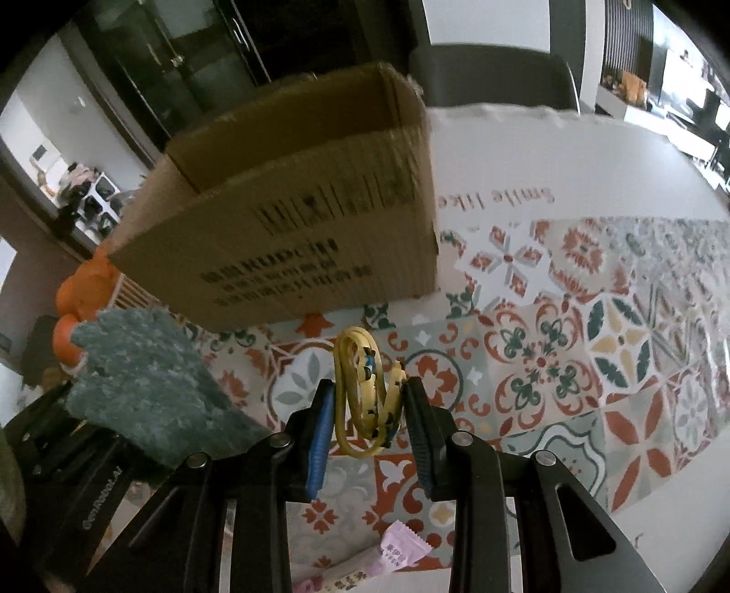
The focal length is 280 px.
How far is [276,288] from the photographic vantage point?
0.205 metres

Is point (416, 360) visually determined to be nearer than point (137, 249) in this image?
No

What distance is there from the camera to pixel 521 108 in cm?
35.3

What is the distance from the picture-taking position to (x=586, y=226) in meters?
0.232

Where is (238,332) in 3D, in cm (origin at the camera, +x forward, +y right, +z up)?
(26.7, -13.4, -1.9)

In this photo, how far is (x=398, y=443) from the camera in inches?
7.55

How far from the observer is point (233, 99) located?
3.220ft

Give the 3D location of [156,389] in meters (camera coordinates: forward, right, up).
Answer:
(0.100, -0.099, -0.035)

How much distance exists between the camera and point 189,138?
0.646ft

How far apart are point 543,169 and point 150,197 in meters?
0.448

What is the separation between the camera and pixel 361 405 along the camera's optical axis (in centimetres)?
10.6

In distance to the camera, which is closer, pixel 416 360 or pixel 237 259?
pixel 237 259

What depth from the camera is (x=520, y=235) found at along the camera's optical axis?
0.245m

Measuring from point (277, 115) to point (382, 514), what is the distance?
34.5 cm

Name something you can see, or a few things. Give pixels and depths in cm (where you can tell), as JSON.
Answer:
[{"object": "pink wrapped packet", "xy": [383, 561]}, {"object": "cloth", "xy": [146, 388]}, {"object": "box", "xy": [292, 228], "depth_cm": 14.9}, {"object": "patterned tablecloth", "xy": [570, 365], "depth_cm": 18.3}, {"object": "folded yellow strap", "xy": [365, 392], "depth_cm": 10.7}]

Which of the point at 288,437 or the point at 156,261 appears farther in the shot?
the point at 156,261

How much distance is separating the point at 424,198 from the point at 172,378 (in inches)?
6.36

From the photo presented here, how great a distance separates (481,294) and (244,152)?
0.873ft
